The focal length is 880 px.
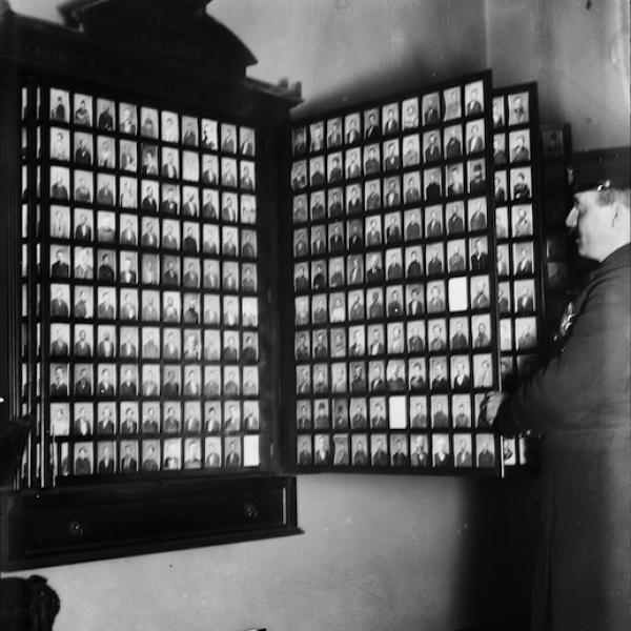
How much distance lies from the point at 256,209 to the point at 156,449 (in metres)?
0.67

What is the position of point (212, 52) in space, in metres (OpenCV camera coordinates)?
(-0.25, -0.64, 2.15)

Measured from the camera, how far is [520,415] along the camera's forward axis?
203 cm

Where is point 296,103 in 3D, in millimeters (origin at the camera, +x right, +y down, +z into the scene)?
(-51, -561, 2332)

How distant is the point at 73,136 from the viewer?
1920 millimetres

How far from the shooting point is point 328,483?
2.43m

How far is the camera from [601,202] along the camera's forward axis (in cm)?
197

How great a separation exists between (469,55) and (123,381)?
121 cm

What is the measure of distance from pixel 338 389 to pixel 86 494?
2.33 ft

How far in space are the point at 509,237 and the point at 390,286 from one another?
332 millimetres

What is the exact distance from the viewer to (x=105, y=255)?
6.46 ft

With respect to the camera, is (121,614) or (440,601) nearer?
(121,614)

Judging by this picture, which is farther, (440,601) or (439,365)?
(440,601)

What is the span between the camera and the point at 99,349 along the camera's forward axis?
194 cm

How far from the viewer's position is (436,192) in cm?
220

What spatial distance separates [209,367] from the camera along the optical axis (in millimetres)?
2121

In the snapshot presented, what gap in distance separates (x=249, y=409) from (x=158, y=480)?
30cm

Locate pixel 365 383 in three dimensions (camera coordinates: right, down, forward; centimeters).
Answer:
(13, 17, 226)

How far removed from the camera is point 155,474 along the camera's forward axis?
2.05 m

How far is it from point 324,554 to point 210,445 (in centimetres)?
48

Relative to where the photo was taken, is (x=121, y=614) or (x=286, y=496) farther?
(x=286, y=496)
